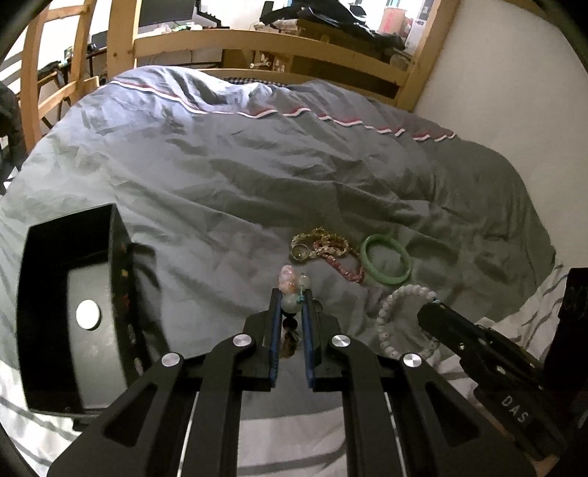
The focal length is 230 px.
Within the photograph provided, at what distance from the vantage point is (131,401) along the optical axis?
42 millimetres

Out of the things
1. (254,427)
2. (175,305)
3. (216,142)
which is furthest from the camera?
(216,142)

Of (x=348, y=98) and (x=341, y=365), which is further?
(x=348, y=98)

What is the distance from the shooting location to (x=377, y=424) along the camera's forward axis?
0.041 metres

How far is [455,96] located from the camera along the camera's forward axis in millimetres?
594

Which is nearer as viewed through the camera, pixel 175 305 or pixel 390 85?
pixel 175 305

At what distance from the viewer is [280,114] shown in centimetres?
40.8

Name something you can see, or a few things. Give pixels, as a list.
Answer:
- white bracelet (397, 323)
- pink bead strand (347, 269)
- ring (293, 254)
- pink beaded bracelet (289, 277)
- open black box (71, 312)
- green bangle (385, 264)

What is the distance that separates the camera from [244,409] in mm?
145

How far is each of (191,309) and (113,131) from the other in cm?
32.0

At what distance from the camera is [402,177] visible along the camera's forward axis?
1.236 feet

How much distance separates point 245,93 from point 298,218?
383 mm

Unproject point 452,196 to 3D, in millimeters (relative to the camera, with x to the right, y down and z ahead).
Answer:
(343, -93, 406)

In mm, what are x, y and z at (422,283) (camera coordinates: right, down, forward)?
(164, 56, 256)

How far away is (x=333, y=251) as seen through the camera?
270mm

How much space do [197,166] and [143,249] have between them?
13.2cm

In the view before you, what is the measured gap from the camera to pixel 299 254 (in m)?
0.251

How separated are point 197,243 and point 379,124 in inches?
19.45
